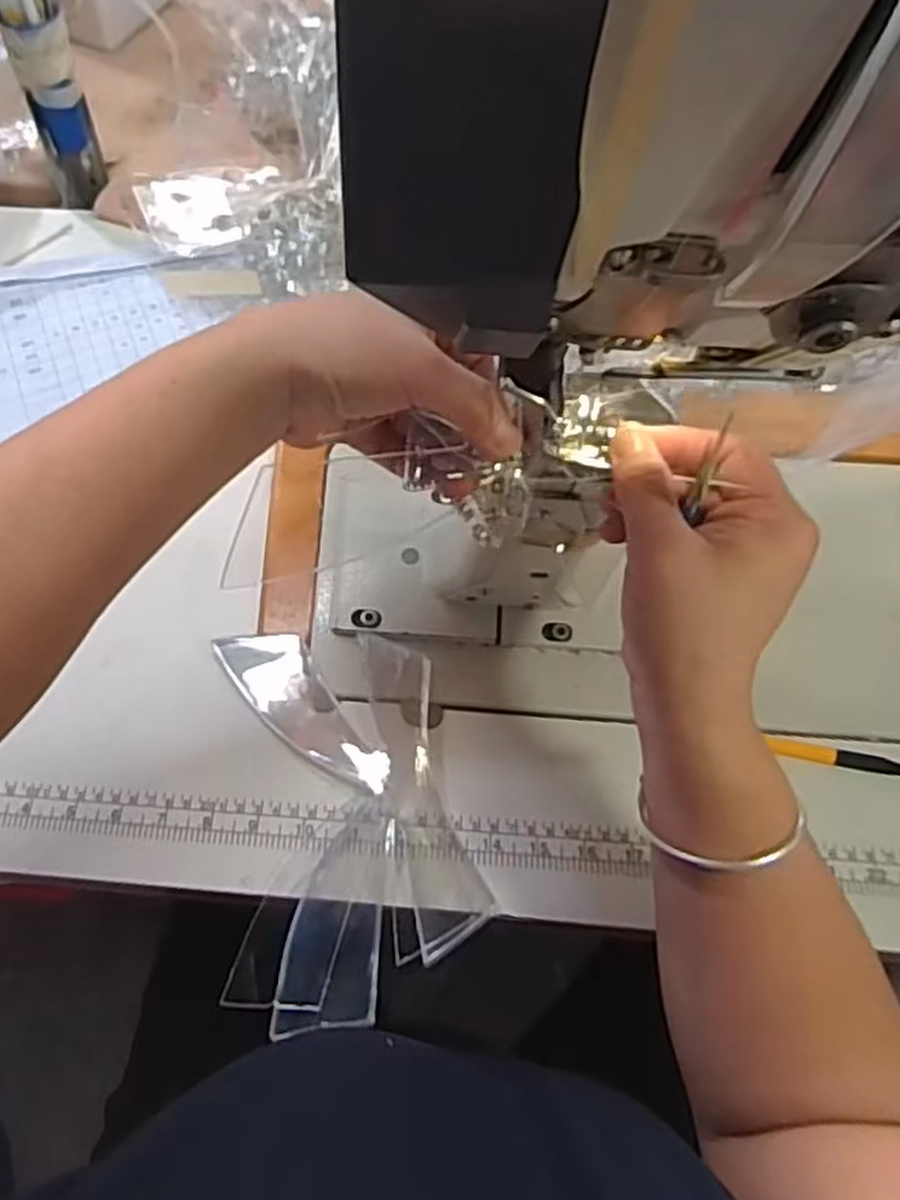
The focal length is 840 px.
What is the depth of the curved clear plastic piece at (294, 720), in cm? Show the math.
Edge pixels: (247, 635), (365, 795)
Physical size ≈ 11.6 cm
Size in the image = √((365 - 247)² + (795 - 635)²) = 199 px
Distance from the camera = focal length × physical size / size in the image = 840 × 11.6 / 199 = 49.0 cm
